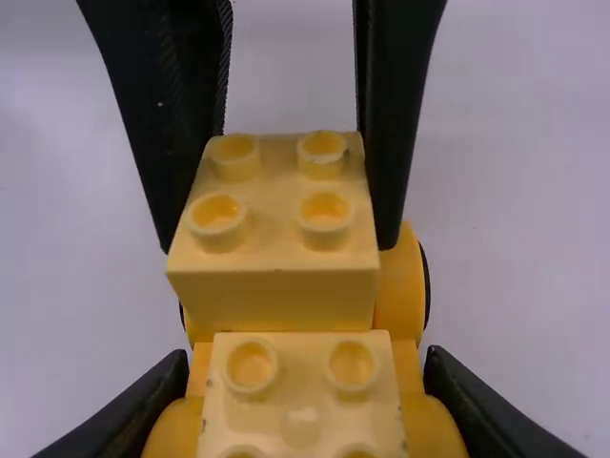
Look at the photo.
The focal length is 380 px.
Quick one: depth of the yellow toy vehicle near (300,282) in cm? around 6 cm
